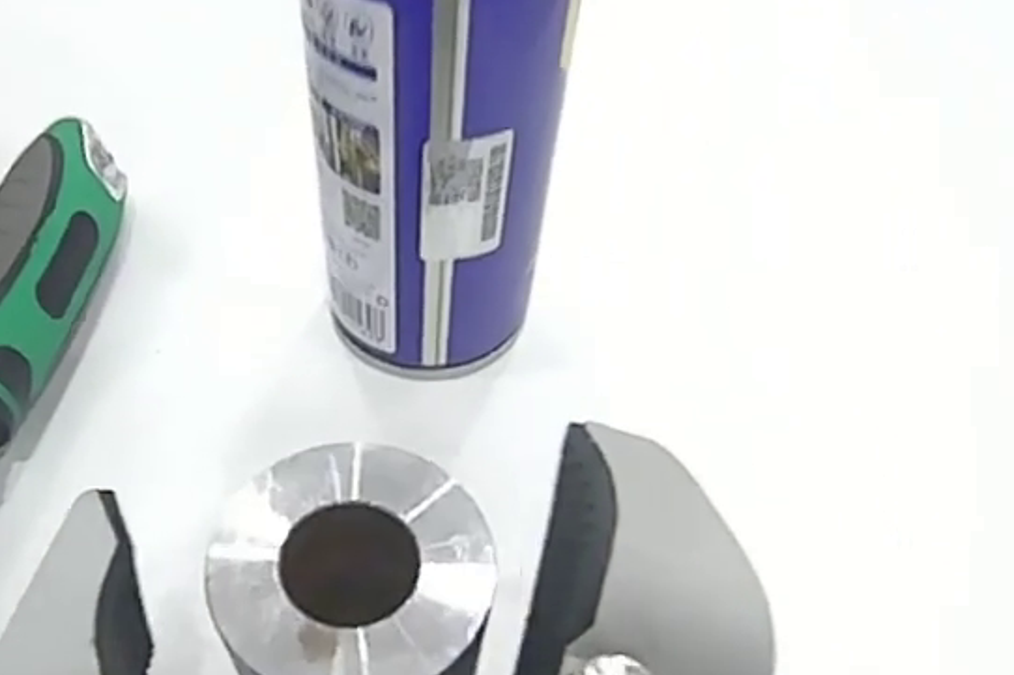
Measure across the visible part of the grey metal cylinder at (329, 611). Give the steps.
Real size ≈ 3.6 cm
Opposite edges: (204, 582), (480, 646)
Apparent size = √((480 − 204)² + (646 − 582)²) = 283 px
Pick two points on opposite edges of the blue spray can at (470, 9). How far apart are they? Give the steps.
Real size ≈ 4.2 cm
Opposite edges: (304, 9), (577, 9)
Apparent size = 577 − 304 = 273 px
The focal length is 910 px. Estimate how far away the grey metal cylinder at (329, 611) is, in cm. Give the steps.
Depth = focal length × real size ÷ apparent size = 910 × 3.6 ÷ 283 = 11.6 cm
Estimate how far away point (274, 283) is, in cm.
21.3
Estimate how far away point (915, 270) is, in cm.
20.8
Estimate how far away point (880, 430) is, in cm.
18.6
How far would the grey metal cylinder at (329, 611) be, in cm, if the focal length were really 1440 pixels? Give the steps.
Depth = focal length × real size ÷ apparent size = 1440 × 3.6 ÷ 283 = 18.3 cm
